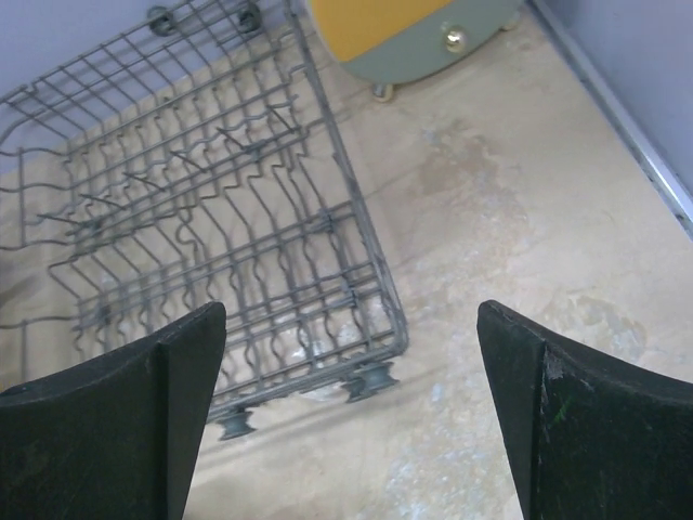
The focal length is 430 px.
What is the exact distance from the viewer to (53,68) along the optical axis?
1.676 ft

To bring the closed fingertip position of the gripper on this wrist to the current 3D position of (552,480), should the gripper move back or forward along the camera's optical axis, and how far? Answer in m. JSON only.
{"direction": "back", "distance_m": 0.055}

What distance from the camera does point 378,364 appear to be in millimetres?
304

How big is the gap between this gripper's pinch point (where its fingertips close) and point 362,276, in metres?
0.274

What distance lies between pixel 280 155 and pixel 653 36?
1.230 ft

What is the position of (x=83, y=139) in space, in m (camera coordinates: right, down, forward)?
(-0.377, -0.177, 0.586)

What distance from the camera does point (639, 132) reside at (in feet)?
1.336

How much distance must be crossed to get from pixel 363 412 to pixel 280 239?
19.6 cm

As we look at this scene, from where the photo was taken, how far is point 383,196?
17.46 inches

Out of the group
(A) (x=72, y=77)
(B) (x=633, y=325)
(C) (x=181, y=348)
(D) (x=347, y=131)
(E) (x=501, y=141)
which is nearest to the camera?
(C) (x=181, y=348)

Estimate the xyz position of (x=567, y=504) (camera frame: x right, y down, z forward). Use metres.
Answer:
(0.045, 0.051, 0.089)

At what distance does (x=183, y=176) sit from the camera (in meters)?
0.521

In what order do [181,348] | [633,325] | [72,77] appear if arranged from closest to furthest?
1. [181,348]
2. [633,325]
3. [72,77]

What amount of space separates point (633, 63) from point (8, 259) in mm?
779

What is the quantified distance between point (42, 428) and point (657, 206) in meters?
0.446

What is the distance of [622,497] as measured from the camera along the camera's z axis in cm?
7.3

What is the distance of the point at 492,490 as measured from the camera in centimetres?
34.5

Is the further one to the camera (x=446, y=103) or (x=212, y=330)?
(x=446, y=103)

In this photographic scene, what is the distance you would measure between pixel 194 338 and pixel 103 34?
539 millimetres

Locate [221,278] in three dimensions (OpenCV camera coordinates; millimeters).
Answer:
(-145, 14, 466)

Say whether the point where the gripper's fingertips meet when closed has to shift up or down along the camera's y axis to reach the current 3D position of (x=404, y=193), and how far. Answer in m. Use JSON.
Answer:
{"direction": "up", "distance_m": 0.090}

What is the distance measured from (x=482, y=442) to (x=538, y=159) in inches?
10.52

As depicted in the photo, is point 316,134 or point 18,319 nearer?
point 316,134

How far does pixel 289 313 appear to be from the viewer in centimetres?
43.4

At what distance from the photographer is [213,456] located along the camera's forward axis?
1.365 ft

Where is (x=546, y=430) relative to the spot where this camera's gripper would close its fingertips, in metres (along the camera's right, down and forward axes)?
(0.046, 0.022, -0.053)

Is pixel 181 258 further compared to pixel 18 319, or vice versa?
pixel 18 319
